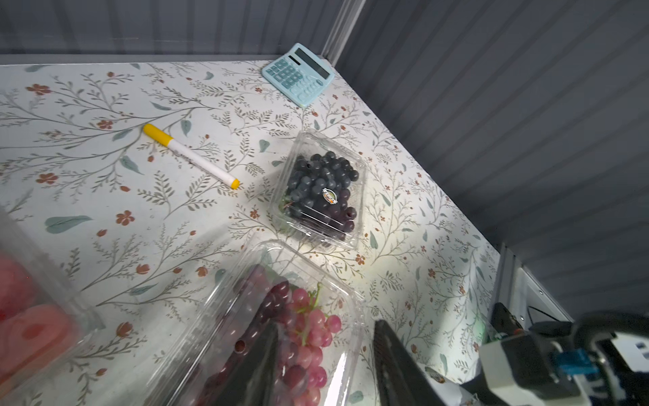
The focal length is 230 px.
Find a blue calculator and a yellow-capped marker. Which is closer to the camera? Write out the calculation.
Blue calculator: pixel (298, 73), depth ~ 52.8 cm
Yellow-capped marker: pixel (149, 129), depth ~ 30.7 cm
Depths: 30.7 < 52.8
Closer to the camera: yellow-capped marker
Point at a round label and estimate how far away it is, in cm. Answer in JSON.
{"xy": [330, 196], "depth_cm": 31.6}
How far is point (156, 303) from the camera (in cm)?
23.1
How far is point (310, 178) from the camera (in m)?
0.33
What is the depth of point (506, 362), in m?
0.16
